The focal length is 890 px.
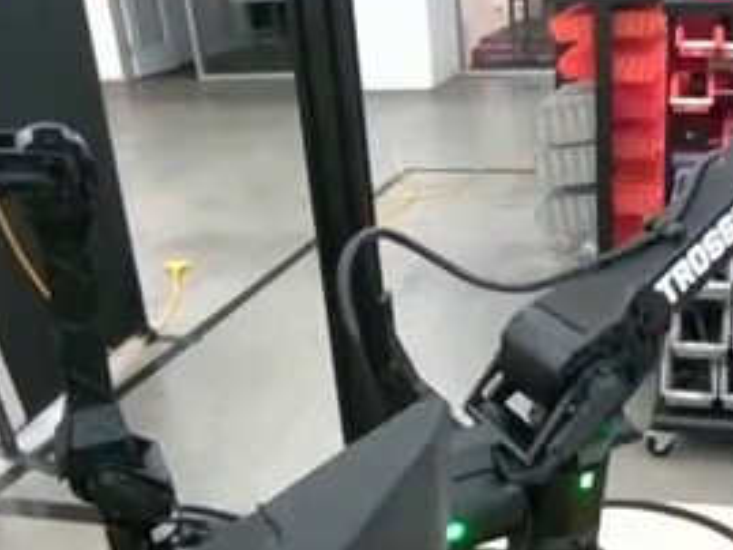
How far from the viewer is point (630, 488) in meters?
2.200

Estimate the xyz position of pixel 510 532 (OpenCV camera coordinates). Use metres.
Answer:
(0.083, 0.147, 0.495)

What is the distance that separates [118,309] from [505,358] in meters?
3.158

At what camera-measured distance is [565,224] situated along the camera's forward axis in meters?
3.014

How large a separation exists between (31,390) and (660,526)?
259.3cm

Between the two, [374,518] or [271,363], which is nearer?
[374,518]

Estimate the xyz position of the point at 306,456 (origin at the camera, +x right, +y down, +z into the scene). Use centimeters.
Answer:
(-16.2, 53.2, 264.9)

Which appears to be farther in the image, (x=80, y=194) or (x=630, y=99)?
(x=630, y=99)

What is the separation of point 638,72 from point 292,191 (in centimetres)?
285.1

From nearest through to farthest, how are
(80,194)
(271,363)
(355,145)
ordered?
(355,145)
(80,194)
(271,363)

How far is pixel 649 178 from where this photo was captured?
8.477 ft

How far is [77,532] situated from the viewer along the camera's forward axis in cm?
248.4

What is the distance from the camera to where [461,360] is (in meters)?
3.048

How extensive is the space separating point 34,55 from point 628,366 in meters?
2.899

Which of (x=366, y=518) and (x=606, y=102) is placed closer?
(x=366, y=518)

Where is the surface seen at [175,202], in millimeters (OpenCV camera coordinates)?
(-1007, -394, 5114)

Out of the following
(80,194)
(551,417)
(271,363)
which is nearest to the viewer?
(551,417)

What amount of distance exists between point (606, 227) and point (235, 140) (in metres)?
3.401

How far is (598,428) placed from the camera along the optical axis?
47.9 cm

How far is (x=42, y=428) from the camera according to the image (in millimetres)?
3015

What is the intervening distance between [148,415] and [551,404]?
2.722 m

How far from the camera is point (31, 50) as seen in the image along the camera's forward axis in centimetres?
300.9

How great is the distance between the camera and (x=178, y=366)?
336.1cm
